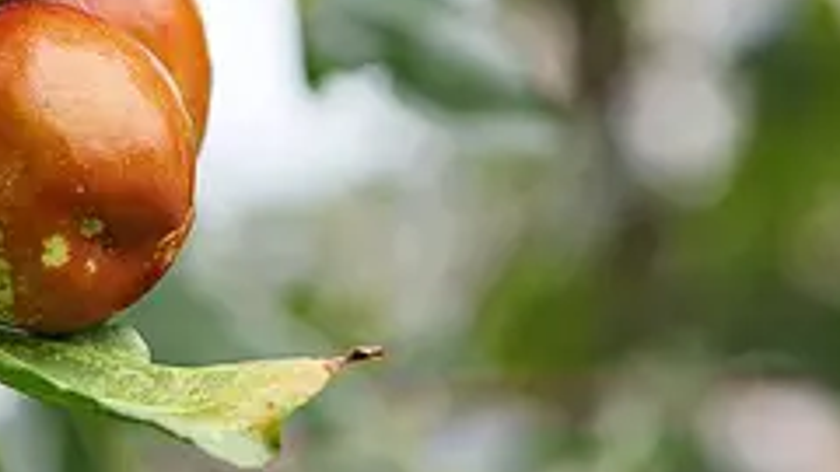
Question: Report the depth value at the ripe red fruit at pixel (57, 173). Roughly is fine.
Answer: around 34 centimeters

